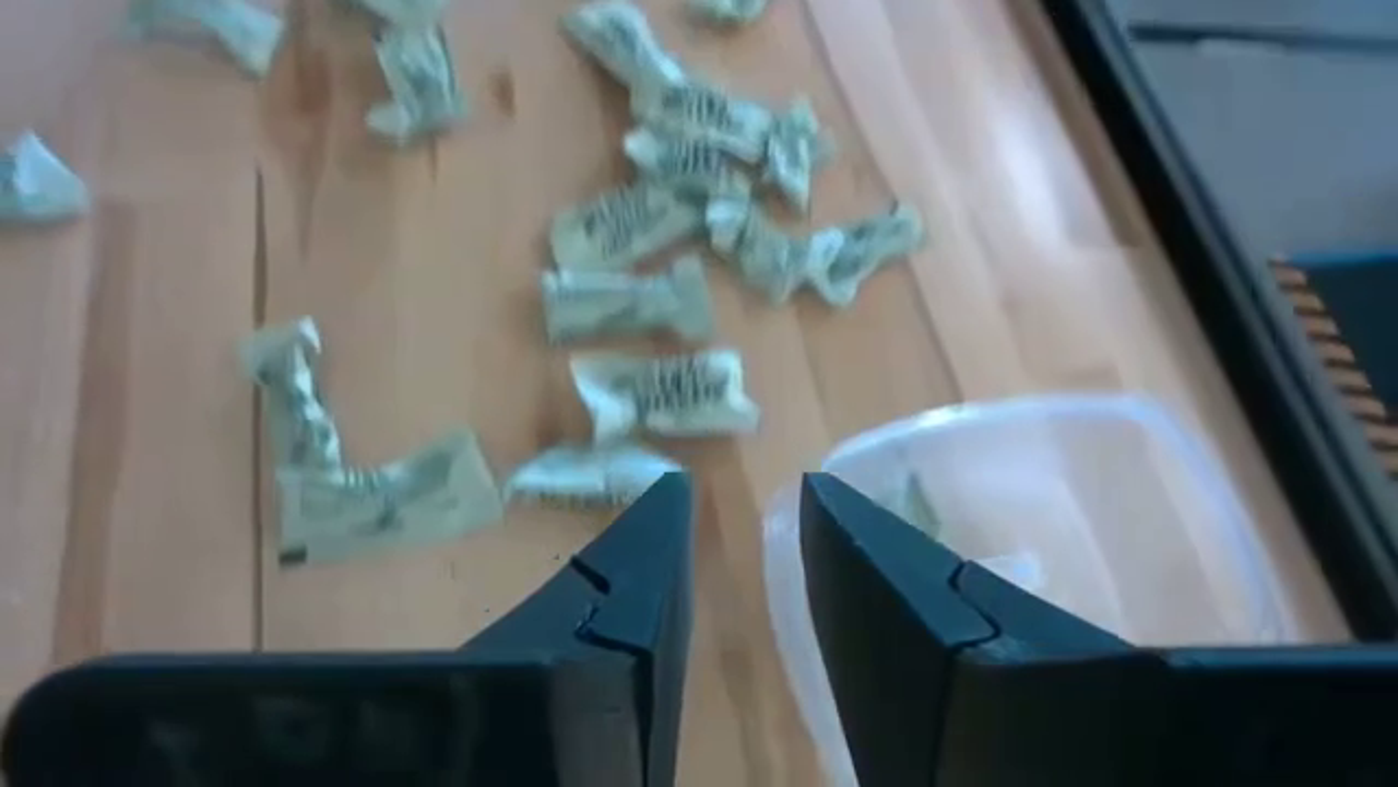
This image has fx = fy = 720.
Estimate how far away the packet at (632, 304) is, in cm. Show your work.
Real span ≈ 5.4 cm
Edges: (545, 314), (707, 296)
Span in the image = √((707 − 545)² + (314 − 296)²) = 163 px
Distance from the camera = focal length × real span / span in the image = 720 × 5.4 / 163 = 23.9 cm
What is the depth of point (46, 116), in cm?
22.4
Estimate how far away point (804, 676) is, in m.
0.208
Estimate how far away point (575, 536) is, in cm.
21.0
